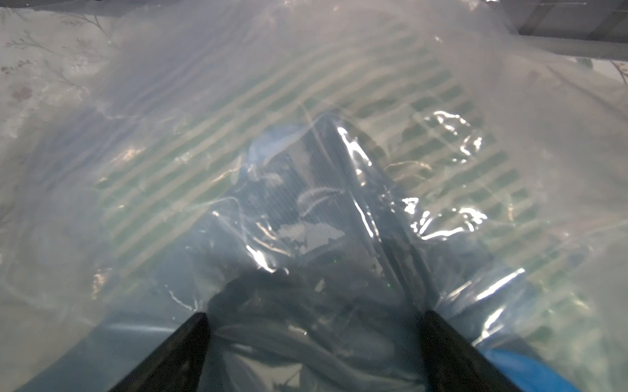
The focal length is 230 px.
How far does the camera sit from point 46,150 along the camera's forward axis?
158 mm

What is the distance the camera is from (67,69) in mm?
186

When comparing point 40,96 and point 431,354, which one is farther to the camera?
point 40,96

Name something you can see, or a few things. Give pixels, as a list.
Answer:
- crumpled vacuum bag (304, 136)

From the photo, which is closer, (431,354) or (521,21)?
(431,354)

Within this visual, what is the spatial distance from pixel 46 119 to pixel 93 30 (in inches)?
3.49

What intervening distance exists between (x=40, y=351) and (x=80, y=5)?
0.887 feet

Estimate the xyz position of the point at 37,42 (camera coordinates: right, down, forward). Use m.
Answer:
(-0.240, -0.125, 0.197)

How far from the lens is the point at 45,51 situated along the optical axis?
0.636 feet

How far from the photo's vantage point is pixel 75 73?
0.603 feet

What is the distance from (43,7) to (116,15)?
7.8 cm

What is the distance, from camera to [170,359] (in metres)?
0.07

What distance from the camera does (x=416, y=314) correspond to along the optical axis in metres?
0.11

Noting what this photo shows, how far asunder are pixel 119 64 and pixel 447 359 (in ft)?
0.89

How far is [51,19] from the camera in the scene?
0.21 m

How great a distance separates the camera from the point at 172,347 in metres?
0.07

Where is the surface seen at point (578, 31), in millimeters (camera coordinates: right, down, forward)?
(199, -116, 173)
